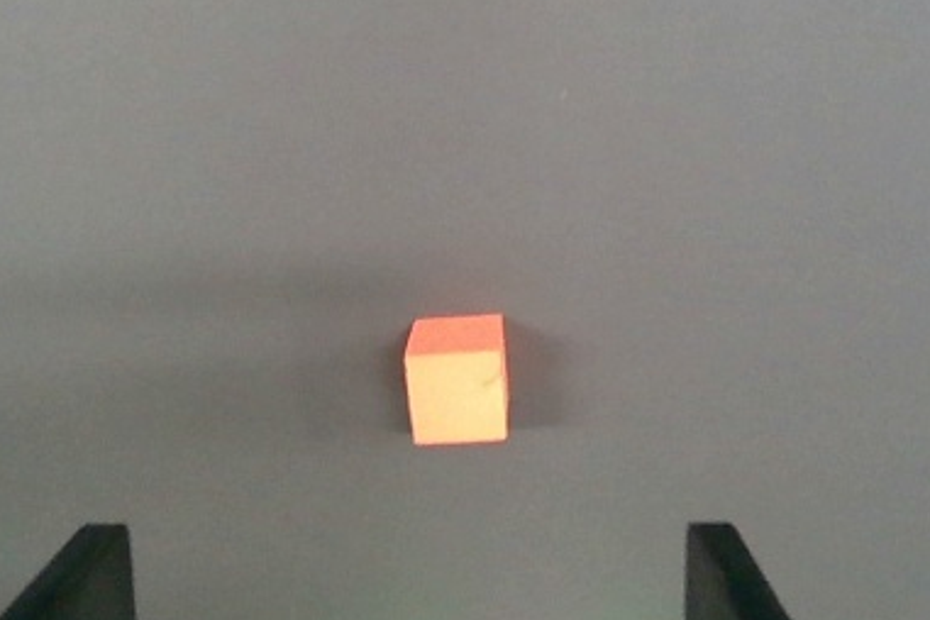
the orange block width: 64 mm
